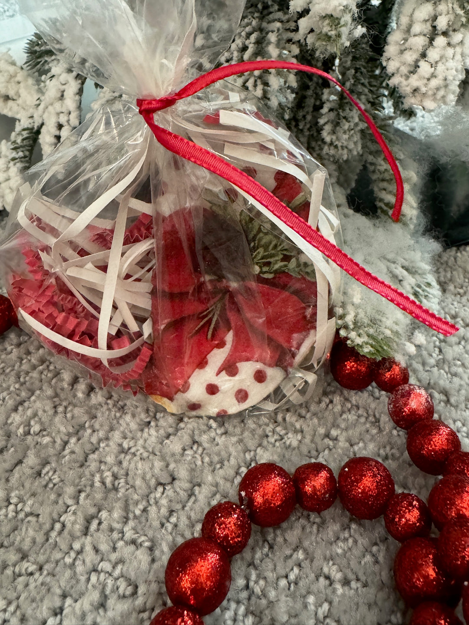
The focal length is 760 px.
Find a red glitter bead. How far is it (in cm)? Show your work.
Location: (198, 575)
Endpoints: (199, 538), (199, 613)
Size in pixels = 613 − 538 = 75 px
True size ≈ 2.4 cm
Depth = focal length × true size / size in pixels = 760 × 2.4 / 75 = 24.3 cm
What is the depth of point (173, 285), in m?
0.29
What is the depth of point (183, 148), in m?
0.26
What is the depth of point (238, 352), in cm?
29.3
